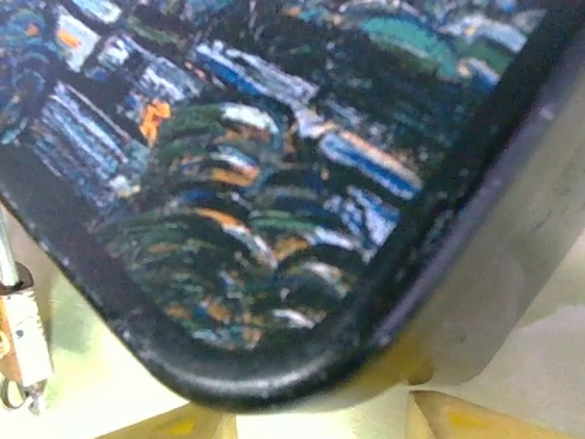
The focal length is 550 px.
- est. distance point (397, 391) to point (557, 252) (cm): 4
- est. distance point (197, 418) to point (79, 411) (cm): 8
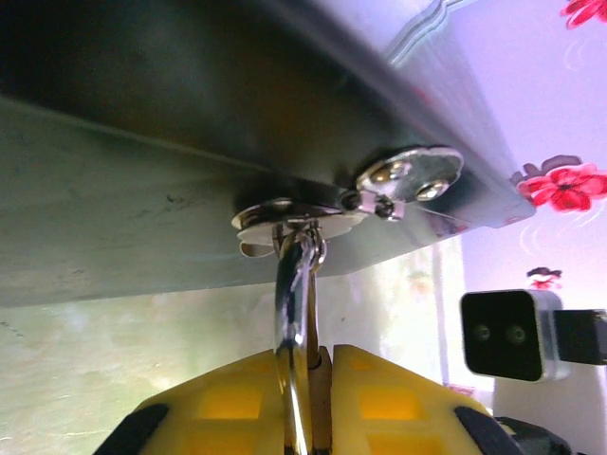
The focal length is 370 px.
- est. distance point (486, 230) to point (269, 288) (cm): 50
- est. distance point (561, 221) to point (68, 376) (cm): 62
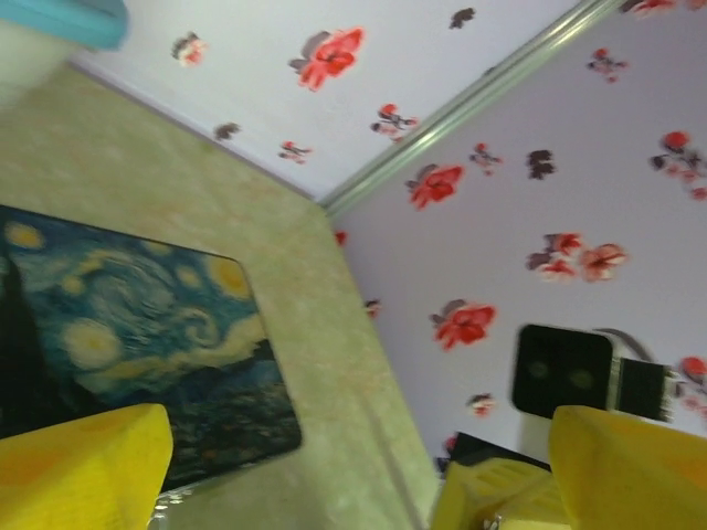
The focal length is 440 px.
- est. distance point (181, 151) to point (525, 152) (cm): 58
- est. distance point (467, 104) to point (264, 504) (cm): 74
